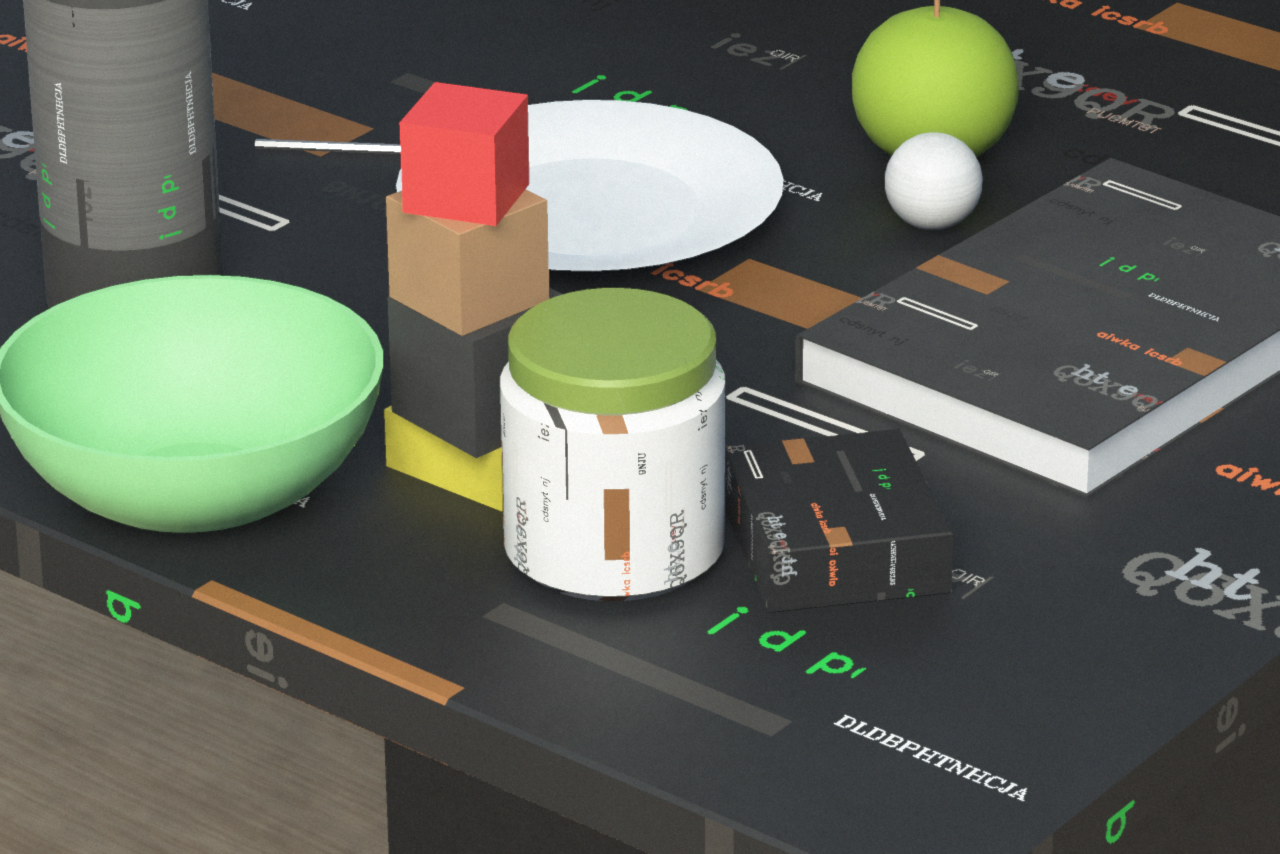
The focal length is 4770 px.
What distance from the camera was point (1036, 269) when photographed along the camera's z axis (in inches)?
79.21

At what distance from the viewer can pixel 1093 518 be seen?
1.874 m

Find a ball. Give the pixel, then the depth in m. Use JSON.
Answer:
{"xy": [933, 181], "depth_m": 2.068}

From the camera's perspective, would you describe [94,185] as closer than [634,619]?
No

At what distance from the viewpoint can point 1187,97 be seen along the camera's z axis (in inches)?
87.12

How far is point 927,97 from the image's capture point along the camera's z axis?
210.8cm

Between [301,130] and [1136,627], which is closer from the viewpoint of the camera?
[1136,627]

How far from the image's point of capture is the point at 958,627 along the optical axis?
1803 mm

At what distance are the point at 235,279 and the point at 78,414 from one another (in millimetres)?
85

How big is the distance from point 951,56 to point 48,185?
0.406m

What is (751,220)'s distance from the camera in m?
2.071

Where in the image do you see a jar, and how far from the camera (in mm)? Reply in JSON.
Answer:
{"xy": [613, 444], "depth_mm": 1782}

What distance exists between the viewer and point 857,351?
194.9cm

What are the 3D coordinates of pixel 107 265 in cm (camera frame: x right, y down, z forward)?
(-22.3, -6.8, 199.9)

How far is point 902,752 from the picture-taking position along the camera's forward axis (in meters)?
1.728

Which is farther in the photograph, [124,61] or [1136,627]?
[124,61]

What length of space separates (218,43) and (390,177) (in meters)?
0.171

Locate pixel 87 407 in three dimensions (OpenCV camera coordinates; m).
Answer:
(-0.222, -0.008, 1.920)

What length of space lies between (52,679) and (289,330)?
1515mm
